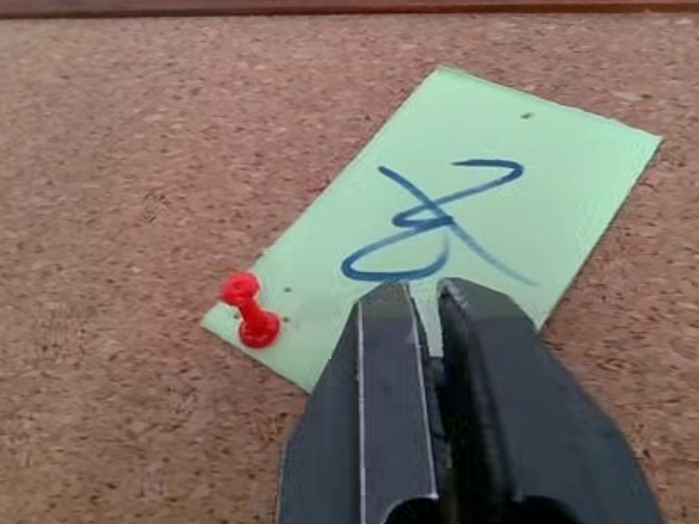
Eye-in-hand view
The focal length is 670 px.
Seen from the camera, the red pushpin at (252, 308) lies at a depth of 4.5 in.
The spot at (148, 358) appears at a camera distance of 4.7 in.
The spot at (461, 245) and the spot at (630, 22) differ in depth, and the closer of them is the spot at (461, 245).
The distance from the camera to the spot at (594, 92) exceeds that to the spot at (526, 405) by 3.1 in.
